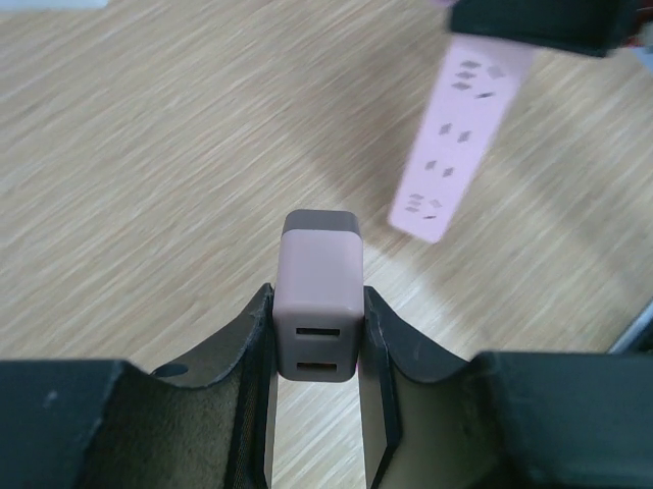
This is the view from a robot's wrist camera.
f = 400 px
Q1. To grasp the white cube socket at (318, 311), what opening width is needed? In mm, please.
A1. 25 millimeters

